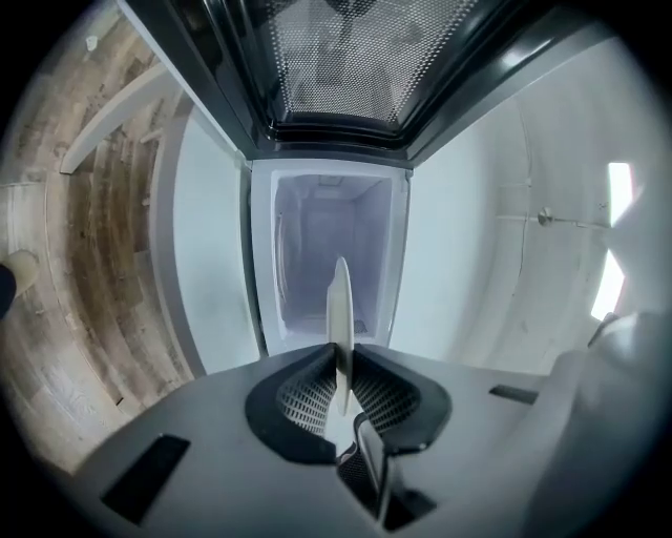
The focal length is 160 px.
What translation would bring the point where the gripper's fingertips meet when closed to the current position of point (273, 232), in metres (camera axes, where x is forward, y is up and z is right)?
(0.118, 0.104, -0.108)

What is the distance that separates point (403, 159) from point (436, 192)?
644 mm

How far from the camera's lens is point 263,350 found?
0.891 feet

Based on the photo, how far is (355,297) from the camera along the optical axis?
43.1 cm

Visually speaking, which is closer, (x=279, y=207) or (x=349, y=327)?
(x=349, y=327)

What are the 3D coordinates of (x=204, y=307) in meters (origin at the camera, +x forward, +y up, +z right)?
(0.134, -0.043, -0.141)

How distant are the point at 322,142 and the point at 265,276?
202mm

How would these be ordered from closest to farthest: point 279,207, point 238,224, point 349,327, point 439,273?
point 349,327
point 238,224
point 279,207
point 439,273

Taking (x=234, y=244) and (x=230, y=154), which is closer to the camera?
(x=230, y=154)

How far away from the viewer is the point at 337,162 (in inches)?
7.74

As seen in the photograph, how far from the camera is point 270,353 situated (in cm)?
26.6

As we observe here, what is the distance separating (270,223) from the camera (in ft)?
0.701

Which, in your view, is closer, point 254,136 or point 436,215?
point 254,136

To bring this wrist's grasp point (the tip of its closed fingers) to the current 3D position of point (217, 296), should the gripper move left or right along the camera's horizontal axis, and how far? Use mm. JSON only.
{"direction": "left", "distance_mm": 151}

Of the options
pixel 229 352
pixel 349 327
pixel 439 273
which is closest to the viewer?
pixel 349 327

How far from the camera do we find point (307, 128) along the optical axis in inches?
5.47

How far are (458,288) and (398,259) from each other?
0.864 m

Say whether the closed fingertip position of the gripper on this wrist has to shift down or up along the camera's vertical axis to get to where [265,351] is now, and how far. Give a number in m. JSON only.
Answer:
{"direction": "down", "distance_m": 0.115}

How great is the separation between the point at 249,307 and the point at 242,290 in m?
0.040

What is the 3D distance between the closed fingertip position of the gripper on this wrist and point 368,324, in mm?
214

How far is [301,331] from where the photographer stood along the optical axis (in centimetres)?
28.6

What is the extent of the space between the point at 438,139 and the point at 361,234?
0.322 meters

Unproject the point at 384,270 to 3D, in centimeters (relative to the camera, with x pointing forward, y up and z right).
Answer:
(25.3, -0.7, 7.5)

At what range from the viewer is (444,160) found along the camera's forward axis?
1.988 feet

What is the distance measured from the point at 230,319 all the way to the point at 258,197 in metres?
0.176

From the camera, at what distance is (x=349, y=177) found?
228 mm

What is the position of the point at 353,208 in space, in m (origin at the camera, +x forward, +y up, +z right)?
(0.465, 0.176, 0.043)
